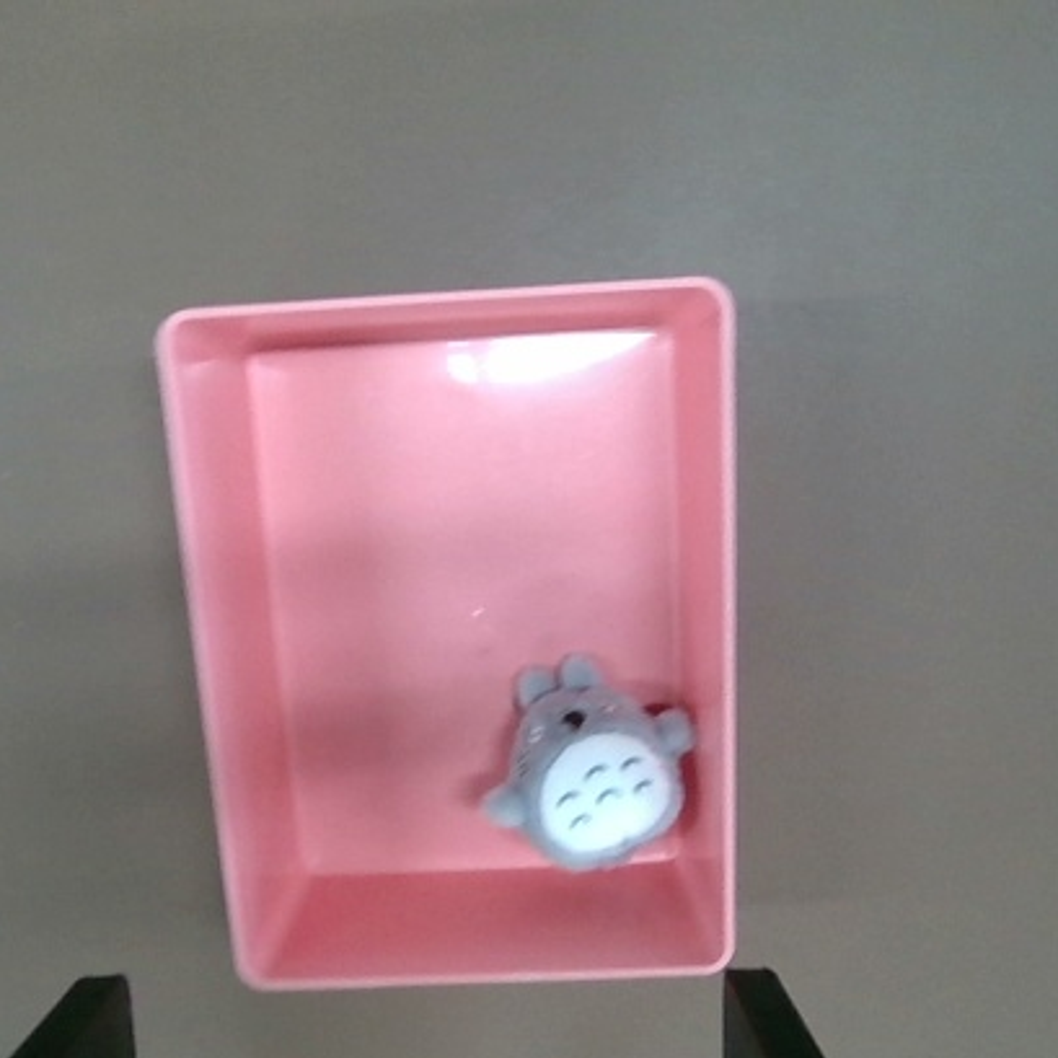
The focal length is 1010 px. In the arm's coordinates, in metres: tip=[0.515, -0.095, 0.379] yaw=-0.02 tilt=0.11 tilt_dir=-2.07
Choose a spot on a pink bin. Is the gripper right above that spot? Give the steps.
Pink bin: pixel (441, 492)
Where the gripper would land: (504, 581)
Error right in the image ~ -0.033 m
Error up in the image ~ 0.048 m
Image right, in the arm's axes = (cos(yaw), sin(yaw)) = (cos(-0.02), sin(-0.02)) = (1.000, -0.020)
Image up, in the arm's axes = (-sin(yaw), cos(yaw)) = (0.020, 1.000)
Move = error right * image right + error up * image up = -0.033 * (1.000, -0.020) + 0.048 * (0.020, 1.000) = (-0.032, 0.049) m
Goal = tip + move = (0.515, -0.095) + (-0.032, 0.049) = (0.483, -0.046) m
Distance to move = sqrt((-0.032)**2 + 0.049**2) = 0.059 m
Lined up (within 0.02 m)? 0.059 >= 0.02, so no
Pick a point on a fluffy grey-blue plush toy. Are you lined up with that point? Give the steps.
Fluffy grey-blue plush toy: pixel (596, 787)
Where the gripper would land: (504, 581)
Error right in the image ~ 0.046 m
Error up in the image ~ -0.091 m
Image right, in the arm's axes = (cos(yaw), sin(yaw)) = (cos(-0.02), sin(-0.02)) = (1.000, -0.020)
Image up, in the arm's axes = (-sin(yaw), cos(yaw)) = (0.020, 1.000)
Move = error right * image right + error up * image up = 0.046 * (1.000, -0.020) + (-0.091) * (0.020, 1.000) = (0.044, -0.092) m
Goal = tip + move = (0.515, -0.095) + (0.044, -0.092) = (0.559, -0.187) m
Distance to move = sqrt(0.044**2 + (-0.092)**2) = 0.102 m
Lined up (within 0.02 m)? 0.102 >= 0.02, so no
